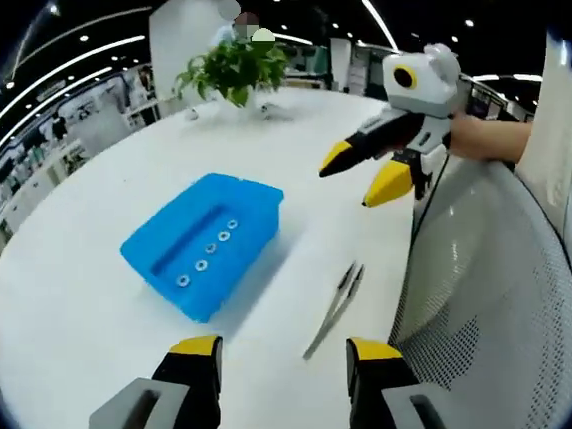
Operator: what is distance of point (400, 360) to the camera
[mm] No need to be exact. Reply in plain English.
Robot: Measured from the camera, point (400, 360) is 68 mm away.
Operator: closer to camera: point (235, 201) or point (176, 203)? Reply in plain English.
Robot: Of the two, point (235, 201) and point (176, 203), the one nearest the camera is point (176, 203).
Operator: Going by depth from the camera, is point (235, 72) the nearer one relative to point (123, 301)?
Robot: no
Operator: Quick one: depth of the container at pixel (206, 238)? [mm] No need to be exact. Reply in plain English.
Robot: In this image, the depth of the container at pixel (206, 238) is roughly 258 mm.
